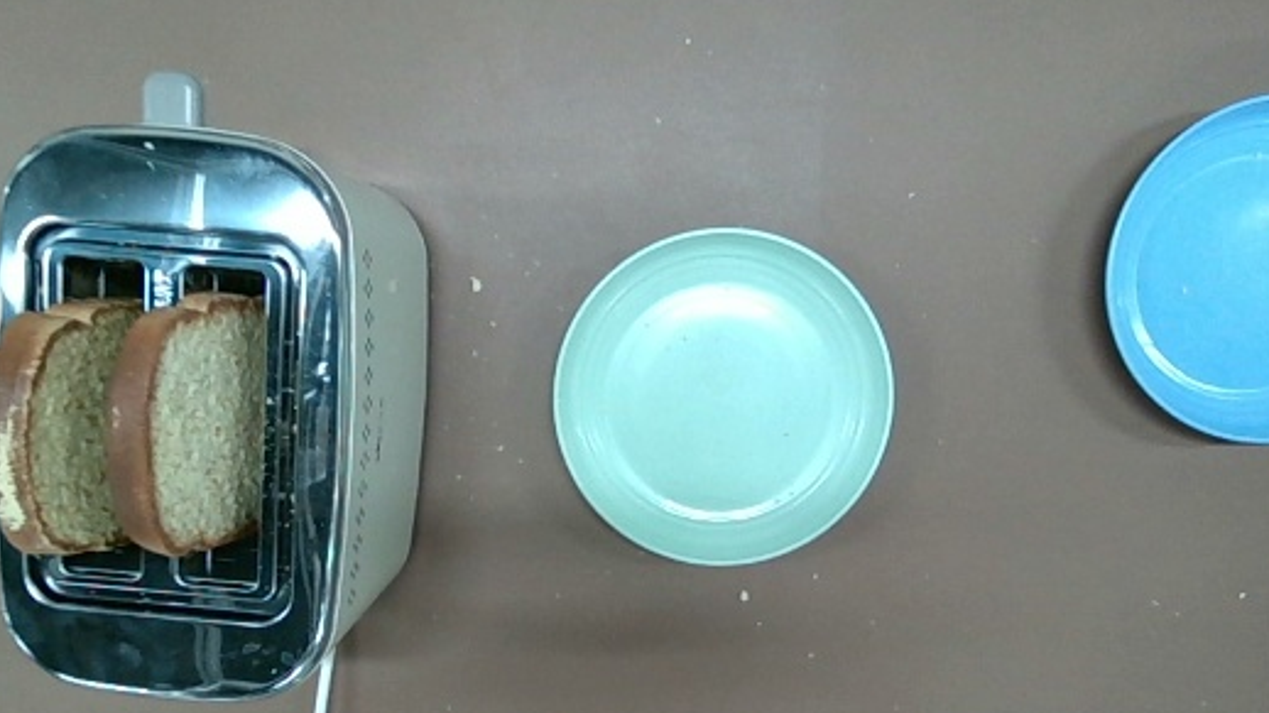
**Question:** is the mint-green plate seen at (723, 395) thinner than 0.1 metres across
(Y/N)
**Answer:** N

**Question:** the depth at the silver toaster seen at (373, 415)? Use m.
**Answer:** 0.453

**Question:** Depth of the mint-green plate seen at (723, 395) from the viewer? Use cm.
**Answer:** 57.4

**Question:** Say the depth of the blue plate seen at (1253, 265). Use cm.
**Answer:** 55.3

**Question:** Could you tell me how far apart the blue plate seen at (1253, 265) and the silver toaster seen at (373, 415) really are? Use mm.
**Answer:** 510

